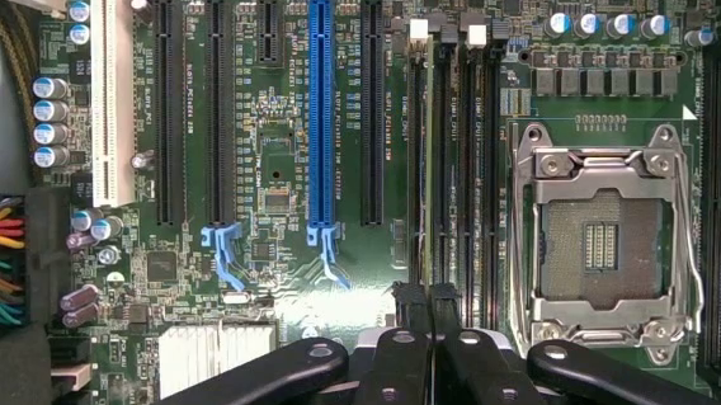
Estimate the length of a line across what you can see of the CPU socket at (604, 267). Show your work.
True size ≈ 8.3 cm
Edge pixels: (604, 345), (606, 147)
Size in pixels = √((606 - 604)² + (345 - 147)²) = 198 px
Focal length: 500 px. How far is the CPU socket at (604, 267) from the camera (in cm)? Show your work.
Depth = focal length × true size / size in pixels = 500 × 8.3 / 198 = 21.0 cm
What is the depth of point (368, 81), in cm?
20.6
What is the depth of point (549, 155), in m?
0.206
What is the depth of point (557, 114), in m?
0.210
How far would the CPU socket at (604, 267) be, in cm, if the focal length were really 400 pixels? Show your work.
Depth = focal length × true size / size in pixels = 400 × 8.3 / 198 = 16.8 cm
